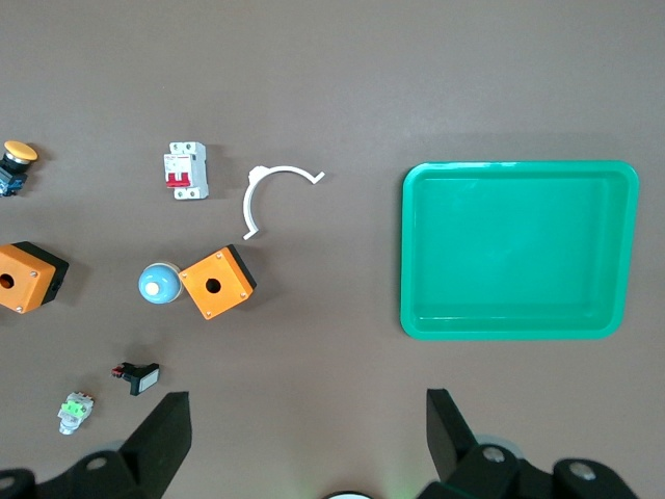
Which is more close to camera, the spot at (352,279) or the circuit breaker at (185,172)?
the circuit breaker at (185,172)
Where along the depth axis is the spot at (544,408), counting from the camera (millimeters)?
roughly 653 millimeters
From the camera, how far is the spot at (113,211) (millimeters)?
roughly 608 millimeters
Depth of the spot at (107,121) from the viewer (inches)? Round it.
roughly 23 inches
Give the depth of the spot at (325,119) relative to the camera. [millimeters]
roughly 578 millimeters
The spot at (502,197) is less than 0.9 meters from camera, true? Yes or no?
yes
